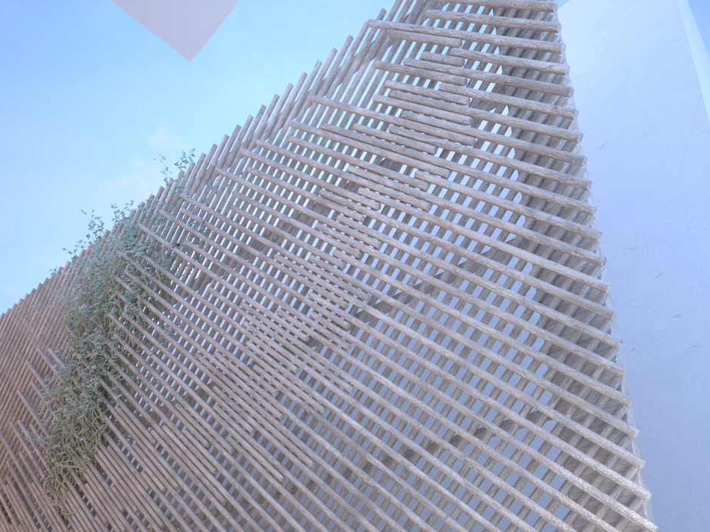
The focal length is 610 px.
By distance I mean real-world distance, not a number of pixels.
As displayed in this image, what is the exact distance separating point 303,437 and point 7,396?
3.59 meters

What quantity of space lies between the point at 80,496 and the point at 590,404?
11.1 ft

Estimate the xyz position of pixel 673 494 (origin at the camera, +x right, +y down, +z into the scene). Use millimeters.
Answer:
(1506, 1006, 2723)

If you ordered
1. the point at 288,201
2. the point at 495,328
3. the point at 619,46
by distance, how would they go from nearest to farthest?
1. the point at 495,328
2. the point at 288,201
3. the point at 619,46

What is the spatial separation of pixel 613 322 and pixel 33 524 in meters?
4.05

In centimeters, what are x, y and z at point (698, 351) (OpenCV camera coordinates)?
(163, 38, 299)

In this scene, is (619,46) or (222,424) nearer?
(222,424)

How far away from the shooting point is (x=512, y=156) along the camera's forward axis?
4.39m

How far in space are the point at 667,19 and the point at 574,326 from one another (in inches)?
92.7

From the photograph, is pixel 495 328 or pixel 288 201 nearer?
pixel 495 328

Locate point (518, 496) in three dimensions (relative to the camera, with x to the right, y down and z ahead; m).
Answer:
(0.60, 0.79, 2.13)

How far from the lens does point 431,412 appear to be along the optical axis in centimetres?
253

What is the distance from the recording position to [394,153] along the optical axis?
3387 millimetres

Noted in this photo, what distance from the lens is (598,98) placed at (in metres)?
4.11

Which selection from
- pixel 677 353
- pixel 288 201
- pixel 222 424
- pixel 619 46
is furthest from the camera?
pixel 619 46

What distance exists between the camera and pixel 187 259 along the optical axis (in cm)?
417

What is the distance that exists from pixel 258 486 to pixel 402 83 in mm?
2093

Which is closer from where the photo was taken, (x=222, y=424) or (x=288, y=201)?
(x=222, y=424)

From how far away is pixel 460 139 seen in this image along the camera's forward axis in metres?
3.15

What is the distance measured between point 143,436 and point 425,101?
2.39 m

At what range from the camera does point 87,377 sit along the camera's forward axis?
14.6ft

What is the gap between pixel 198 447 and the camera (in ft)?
11.0

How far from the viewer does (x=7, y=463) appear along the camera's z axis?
4693mm
